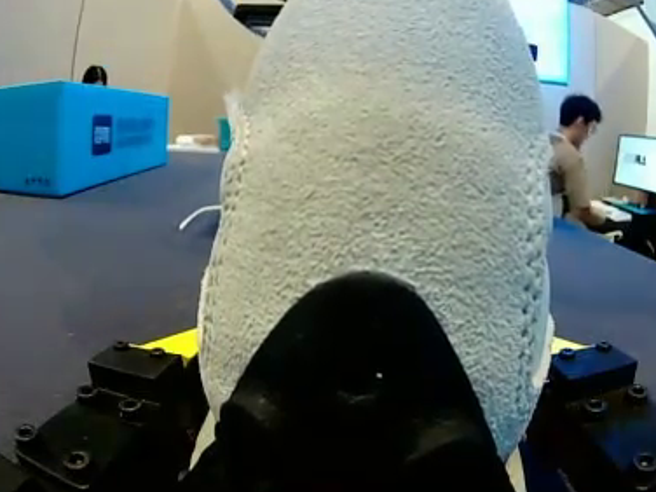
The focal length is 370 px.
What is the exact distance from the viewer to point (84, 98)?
37.7 centimetres

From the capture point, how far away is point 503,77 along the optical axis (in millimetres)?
57

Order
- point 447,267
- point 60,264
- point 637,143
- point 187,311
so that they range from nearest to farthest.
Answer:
point 447,267
point 187,311
point 60,264
point 637,143

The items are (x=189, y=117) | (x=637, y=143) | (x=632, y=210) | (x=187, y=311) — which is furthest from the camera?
(x=189, y=117)

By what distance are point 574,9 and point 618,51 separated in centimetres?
53.5

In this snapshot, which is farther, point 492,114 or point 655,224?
point 655,224

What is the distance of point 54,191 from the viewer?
0.362 m

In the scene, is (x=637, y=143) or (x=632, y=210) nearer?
(x=632, y=210)

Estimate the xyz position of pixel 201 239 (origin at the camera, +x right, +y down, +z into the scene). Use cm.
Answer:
(-10.3, -0.3, 28.8)

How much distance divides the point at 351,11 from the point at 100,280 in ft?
0.692

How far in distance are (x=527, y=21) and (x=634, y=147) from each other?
1.248 metres

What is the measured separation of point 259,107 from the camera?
0.063m

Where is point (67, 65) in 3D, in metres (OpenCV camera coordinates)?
(-1.746, -1.062, 1.743)

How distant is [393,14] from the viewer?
2.23 inches

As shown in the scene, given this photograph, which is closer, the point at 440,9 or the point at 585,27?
the point at 440,9

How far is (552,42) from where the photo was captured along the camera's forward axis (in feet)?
4.361

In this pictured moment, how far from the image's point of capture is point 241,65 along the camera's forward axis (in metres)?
2.318

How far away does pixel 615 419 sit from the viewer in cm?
5.0

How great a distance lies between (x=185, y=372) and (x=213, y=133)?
2.640 m

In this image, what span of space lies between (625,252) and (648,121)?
2961 millimetres

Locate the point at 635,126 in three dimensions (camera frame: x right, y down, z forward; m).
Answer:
(2.345, -0.822, 1.979)

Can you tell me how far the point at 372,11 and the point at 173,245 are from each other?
0.251m

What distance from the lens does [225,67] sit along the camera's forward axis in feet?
7.630
